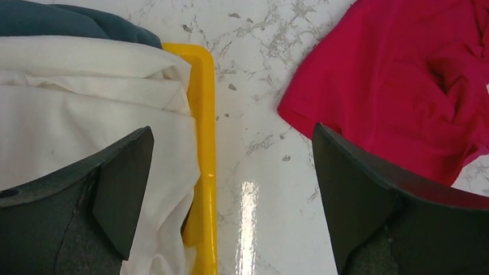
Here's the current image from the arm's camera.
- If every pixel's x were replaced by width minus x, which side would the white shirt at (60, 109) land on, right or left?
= right
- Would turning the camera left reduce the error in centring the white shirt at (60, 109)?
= yes
